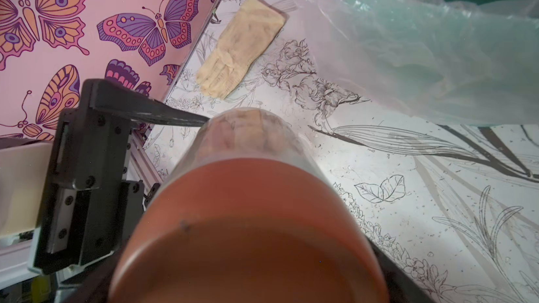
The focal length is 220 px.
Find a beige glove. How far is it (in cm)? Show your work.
Position in the image: (254, 26)
Edge pixels: (204, 94), (268, 7)
Size in the image = sqrt((268 - 204)^2 + (94 - 7)^2) = 108 px
Actual size ≈ 24.3 cm
Distance from the camera = focal length * actual size / size in the image = 220 * 24.3 / 108 = 49.5 cm
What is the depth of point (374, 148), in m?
0.342
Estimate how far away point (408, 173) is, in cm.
31.3
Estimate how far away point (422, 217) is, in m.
0.297
